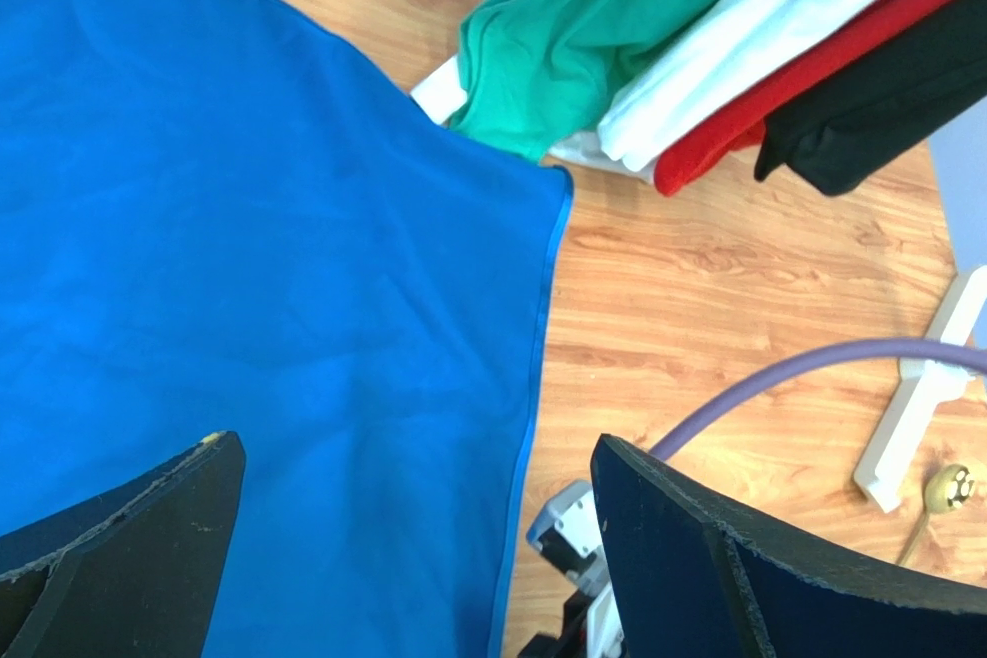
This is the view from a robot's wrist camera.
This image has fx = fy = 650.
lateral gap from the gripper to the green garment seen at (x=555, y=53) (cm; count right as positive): +9
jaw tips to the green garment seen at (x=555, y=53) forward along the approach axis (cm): 39
